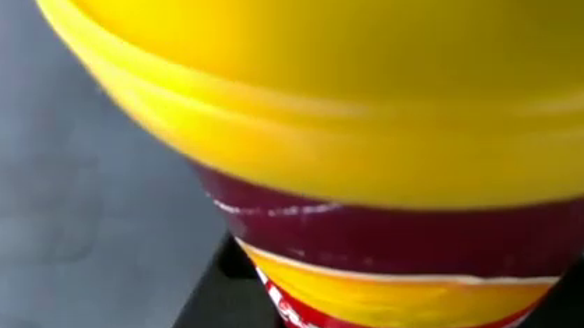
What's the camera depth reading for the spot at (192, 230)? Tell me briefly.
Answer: Approximately 10.2 inches.
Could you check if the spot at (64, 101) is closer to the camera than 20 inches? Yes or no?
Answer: Yes
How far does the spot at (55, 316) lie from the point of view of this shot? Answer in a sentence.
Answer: It's roughly 9.8 inches from the lens.
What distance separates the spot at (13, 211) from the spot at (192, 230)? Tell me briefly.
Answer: ~4.4 inches
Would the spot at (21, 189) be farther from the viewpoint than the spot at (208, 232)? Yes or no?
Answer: Yes
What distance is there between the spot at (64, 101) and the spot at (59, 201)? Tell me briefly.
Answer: 3.2 inches
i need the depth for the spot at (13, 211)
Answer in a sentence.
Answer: The depth is 11.4 inches.
